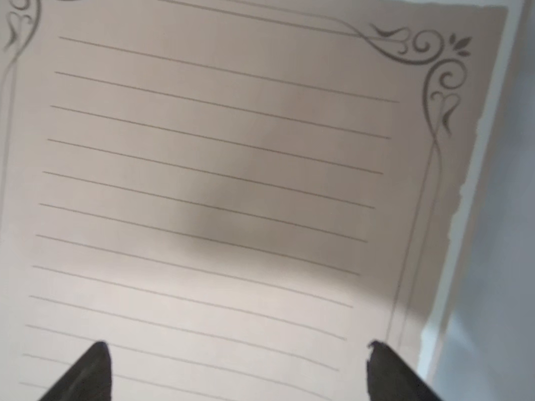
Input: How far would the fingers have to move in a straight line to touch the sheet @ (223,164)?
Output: I'd put it at 6.0 cm.
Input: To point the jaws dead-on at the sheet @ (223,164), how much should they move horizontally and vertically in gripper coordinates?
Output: You'd move 0.6 cm left and 3.1 cm up.
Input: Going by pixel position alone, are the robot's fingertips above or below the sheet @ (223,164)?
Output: The robot's fingertips appear below the sheet @ (223,164) in the shot.
